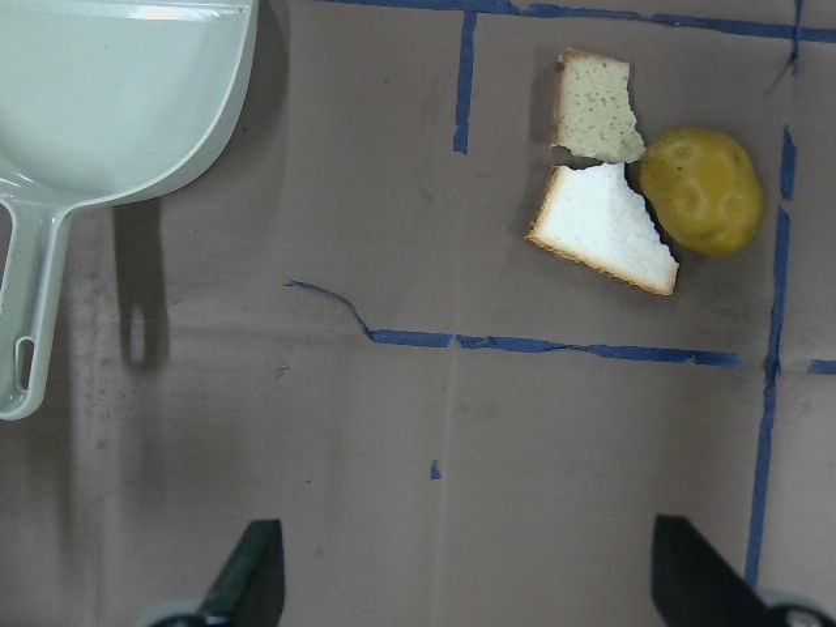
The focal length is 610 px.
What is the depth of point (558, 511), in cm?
44.5
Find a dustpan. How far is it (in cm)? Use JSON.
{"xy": [123, 90], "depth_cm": 42.6}
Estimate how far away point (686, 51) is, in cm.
43.1
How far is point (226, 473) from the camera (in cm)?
44.1
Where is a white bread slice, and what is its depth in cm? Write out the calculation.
Position in the image: (593, 221)
Opposite edges: (597, 269), (629, 188)
Size in pixels = sqrt((629 - 597)**2 + (269 - 188)**2) = 87 px
Real size ~ 6.0 cm
Distance = focal length * real size / size in pixels = 610 * 6.0 / 87 = 42.1 cm
